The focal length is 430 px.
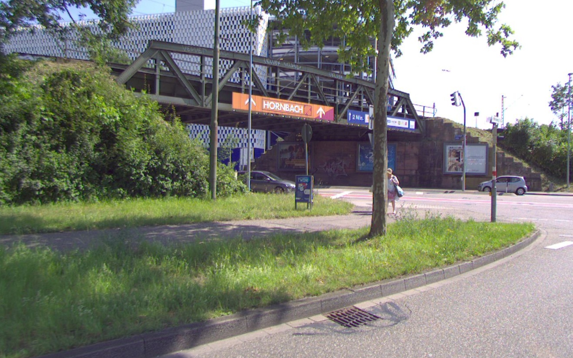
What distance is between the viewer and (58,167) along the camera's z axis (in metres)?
14.4

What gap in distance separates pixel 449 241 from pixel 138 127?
43.9ft

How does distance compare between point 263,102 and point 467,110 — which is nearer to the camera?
point 263,102

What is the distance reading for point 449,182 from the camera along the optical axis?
4001cm

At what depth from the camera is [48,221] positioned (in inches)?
388

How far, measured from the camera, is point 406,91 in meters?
39.4

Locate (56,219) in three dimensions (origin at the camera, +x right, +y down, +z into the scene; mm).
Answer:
(-5400, 915, 10405)

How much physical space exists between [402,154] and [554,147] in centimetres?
1424

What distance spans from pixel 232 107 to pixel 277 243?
69.8ft

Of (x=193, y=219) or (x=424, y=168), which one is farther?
(x=424, y=168)

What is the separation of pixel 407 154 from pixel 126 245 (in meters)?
37.1

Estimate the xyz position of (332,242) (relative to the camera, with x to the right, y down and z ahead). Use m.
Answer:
(0.90, 1.19, 8.48)

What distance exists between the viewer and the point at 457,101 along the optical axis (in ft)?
86.5

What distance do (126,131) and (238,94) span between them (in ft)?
44.1

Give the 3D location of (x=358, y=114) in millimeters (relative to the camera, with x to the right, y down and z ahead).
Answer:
(5920, -5090, 35145)

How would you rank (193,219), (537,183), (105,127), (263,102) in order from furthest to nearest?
(537,183) > (263,102) > (105,127) > (193,219)

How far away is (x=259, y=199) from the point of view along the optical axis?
16.2m

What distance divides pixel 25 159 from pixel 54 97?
8.10ft

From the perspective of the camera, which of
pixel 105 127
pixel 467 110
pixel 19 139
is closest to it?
pixel 19 139

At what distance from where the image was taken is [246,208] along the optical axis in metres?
14.5

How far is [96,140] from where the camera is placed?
52.3 ft

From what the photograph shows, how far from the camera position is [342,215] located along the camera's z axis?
1383cm

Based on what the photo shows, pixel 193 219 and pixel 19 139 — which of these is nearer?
pixel 193 219
